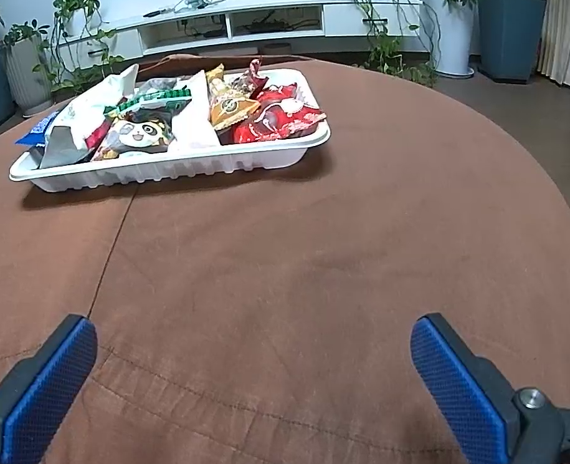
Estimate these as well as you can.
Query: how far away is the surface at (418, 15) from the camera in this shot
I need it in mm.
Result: 1741 millimetres.
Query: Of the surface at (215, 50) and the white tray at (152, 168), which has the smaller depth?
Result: The white tray at (152, 168).
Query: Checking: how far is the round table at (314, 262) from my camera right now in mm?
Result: 271 millimetres.
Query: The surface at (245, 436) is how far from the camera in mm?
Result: 181 millimetres.
